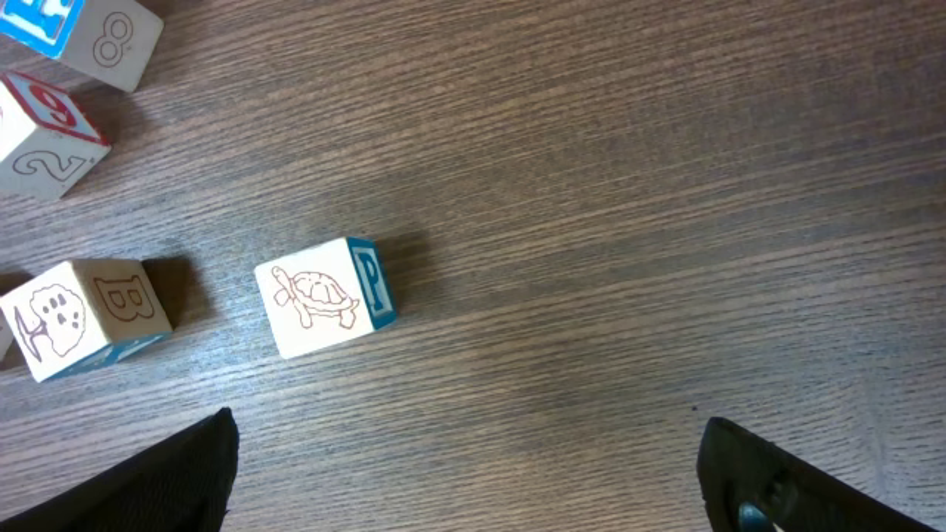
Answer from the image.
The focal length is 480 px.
Q1. Which side of the turtle cube at (322, 285) needs a block so the red-numbered cube at (53, 145) can't slide sideways into it, right or left, from the camera's view?
A1. left

Q2. After rotating the image a quarter turn to the right, would the turtle cube at (322, 285) sit below or above the cream cube at (96, 34)?
A2. below

Q3. If you crop this photo a little at a time from the top edge, which of the turtle cube at (322, 285) or the cream cube at (96, 34) gets cut off first?
A3. the cream cube

Q4. If a spotlight crossed the photo starting at the left edge, would it light the red-numbered cube at (53, 145) before or after lighting the centre?
A4. before

